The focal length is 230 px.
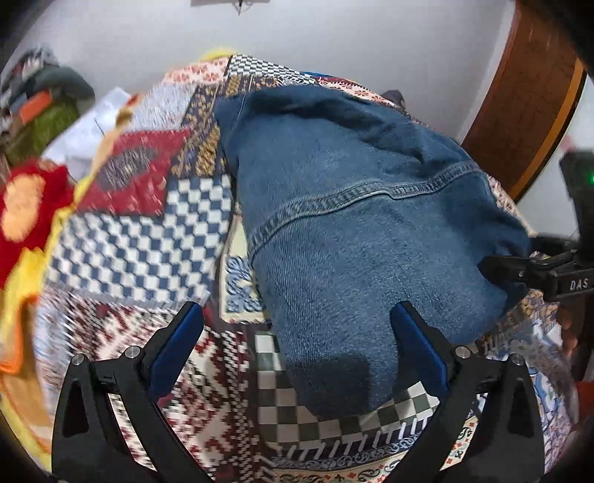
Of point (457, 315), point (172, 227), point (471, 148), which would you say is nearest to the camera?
point (457, 315)

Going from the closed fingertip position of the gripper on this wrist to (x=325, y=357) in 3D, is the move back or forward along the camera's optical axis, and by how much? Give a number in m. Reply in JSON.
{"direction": "back", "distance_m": 0.034}

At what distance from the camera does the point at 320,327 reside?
105 millimetres

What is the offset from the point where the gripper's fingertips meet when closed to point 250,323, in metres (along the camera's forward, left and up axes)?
(0.051, 0.040, -0.037)

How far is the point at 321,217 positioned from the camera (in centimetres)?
13.8

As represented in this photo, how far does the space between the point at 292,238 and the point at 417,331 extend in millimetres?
85

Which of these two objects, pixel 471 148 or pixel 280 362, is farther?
pixel 471 148

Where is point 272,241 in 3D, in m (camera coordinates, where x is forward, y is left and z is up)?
(0.139, 0.015, -0.001)

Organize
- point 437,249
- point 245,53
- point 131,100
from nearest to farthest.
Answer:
1. point 437,249
2. point 131,100
3. point 245,53

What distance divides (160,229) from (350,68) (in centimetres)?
149.4

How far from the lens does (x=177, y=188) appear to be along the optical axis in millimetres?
254

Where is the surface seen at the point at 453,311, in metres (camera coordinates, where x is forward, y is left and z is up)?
(0.109, -0.094, -0.044)

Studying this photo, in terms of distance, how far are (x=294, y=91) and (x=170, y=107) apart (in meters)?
0.333

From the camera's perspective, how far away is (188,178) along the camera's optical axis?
0.259m

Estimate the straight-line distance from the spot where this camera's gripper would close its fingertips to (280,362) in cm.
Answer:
7.2

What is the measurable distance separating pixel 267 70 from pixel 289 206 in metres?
0.520

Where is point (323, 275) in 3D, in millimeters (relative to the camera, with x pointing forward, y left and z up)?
(119, -14, -19)

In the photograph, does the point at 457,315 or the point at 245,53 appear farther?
the point at 245,53

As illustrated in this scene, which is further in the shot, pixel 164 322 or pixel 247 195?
pixel 164 322

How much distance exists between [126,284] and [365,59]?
161.7cm

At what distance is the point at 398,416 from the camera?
0.118 meters

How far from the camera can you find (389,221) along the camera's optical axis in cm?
13.8

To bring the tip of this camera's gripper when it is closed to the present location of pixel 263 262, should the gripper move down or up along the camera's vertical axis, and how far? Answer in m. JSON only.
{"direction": "up", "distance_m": 0.021}

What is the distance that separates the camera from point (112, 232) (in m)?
0.207

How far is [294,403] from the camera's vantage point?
140 millimetres

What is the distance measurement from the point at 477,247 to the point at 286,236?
0.155 m

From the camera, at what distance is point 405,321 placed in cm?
9.0
